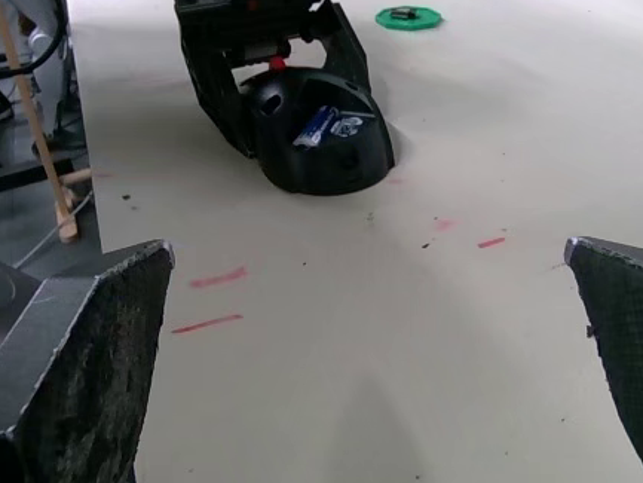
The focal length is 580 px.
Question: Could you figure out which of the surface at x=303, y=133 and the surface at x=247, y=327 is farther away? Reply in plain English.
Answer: That's the surface at x=303, y=133.

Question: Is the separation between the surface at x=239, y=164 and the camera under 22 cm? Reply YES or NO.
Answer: NO

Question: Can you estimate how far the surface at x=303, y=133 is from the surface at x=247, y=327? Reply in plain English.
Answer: The distance is about 9.6 cm.

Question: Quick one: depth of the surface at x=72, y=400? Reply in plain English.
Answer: I'd say 6.5 cm.

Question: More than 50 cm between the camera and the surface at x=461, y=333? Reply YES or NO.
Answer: NO

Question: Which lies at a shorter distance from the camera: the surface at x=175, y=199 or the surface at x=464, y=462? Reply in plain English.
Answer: That's the surface at x=464, y=462.

